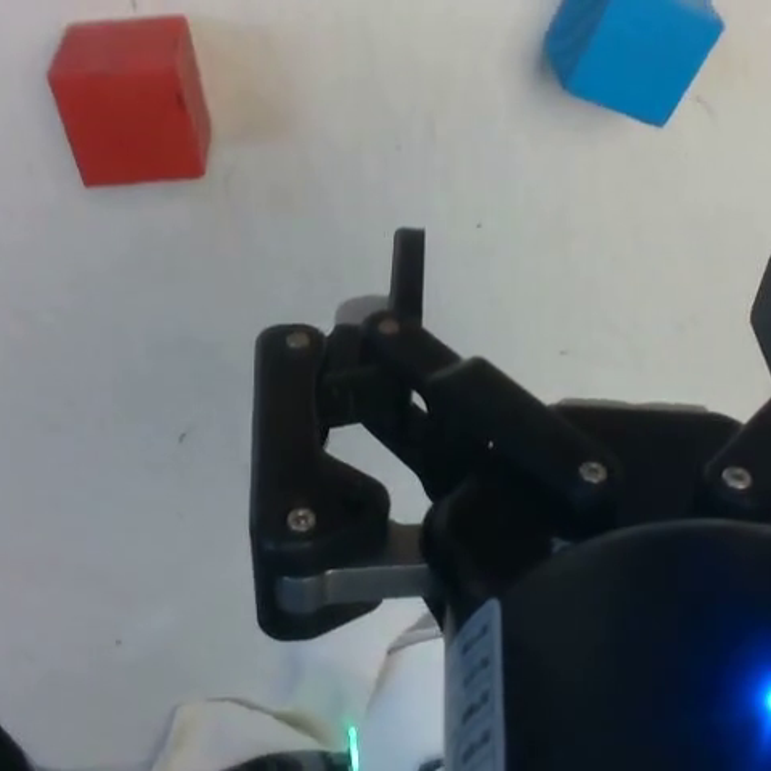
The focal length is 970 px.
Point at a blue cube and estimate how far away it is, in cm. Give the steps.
Position in the image: (633, 57)
Opposite edges: (545, 63), (702, 63)
Apparent size = 702 - 545 = 157 px
Physical size ≈ 6.7 cm
Depth = focal length * physical size / apparent size = 970 * 6.7 / 157 = 41.4 cm
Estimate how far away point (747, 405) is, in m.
0.613
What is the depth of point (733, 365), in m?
0.590
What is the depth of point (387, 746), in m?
0.793
